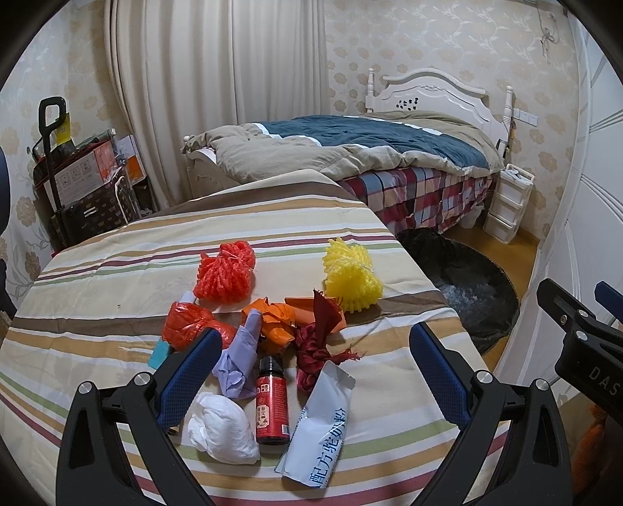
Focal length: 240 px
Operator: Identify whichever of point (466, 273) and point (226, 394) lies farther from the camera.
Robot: Point (466, 273).
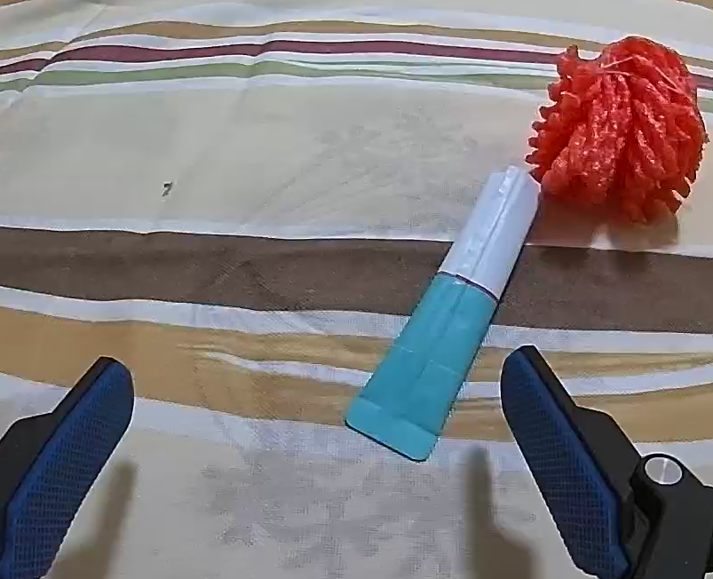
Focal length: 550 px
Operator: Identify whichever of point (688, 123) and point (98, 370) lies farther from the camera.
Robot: Point (688, 123).
